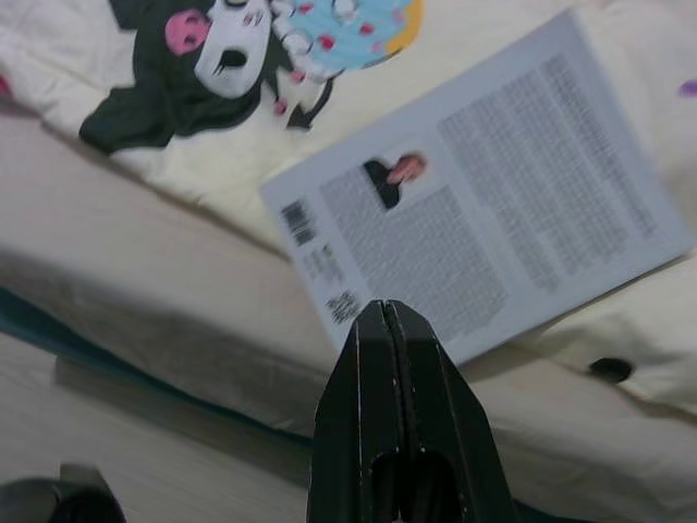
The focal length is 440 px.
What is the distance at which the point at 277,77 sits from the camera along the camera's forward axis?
32.5 centimetres

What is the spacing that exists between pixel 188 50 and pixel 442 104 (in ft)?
0.706

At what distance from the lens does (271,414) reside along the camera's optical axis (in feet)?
1.268

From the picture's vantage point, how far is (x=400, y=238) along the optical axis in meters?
0.254

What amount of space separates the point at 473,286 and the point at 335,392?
7.25 inches

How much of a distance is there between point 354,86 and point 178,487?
23.41 inches

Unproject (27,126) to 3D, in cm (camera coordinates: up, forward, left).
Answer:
(11.5, 38.5, 27.5)

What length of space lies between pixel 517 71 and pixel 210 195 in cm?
20.6

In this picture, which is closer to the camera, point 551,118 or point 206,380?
point 551,118

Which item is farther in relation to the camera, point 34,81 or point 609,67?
point 34,81

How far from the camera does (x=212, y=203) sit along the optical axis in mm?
308

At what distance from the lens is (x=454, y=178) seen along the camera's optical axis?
0.251m

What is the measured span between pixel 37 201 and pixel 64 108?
75 millimetres

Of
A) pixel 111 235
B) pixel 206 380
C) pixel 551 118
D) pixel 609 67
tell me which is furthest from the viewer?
pixel 206 380

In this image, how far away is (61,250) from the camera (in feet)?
1.096

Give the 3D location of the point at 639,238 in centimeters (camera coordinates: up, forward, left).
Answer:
(1.2, 24.0, -15.5)

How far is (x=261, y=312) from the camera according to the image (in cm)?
29.4

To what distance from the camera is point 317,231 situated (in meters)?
0.259

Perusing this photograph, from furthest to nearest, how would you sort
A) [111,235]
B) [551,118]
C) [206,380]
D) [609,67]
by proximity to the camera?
[206,380] > [111,235] > [609,67] > [551,118]

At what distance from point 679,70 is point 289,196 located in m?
0.243

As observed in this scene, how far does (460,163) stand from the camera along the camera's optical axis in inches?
9.86

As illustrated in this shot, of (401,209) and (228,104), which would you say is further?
(228,104)

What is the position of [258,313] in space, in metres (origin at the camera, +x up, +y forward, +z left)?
(-0.034, 0.295, 0.059)
